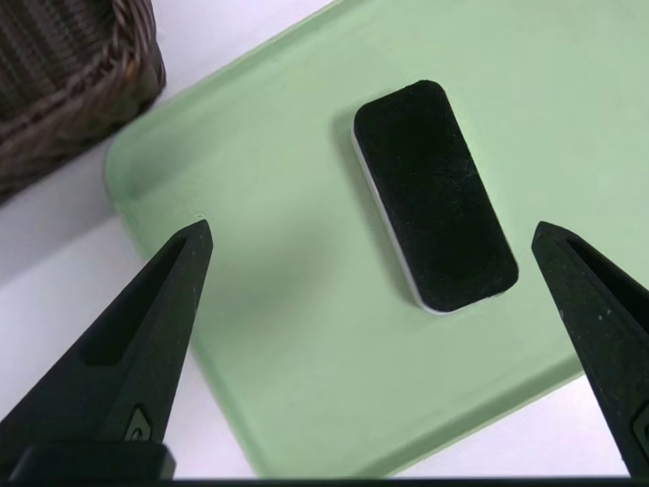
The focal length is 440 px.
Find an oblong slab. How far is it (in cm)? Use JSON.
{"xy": [437, 196], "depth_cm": 23.8}
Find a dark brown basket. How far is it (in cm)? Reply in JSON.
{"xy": [60, 109], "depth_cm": 18.6}
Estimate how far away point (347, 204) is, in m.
0.274
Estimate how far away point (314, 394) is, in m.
0.272
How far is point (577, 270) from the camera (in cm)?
9.9
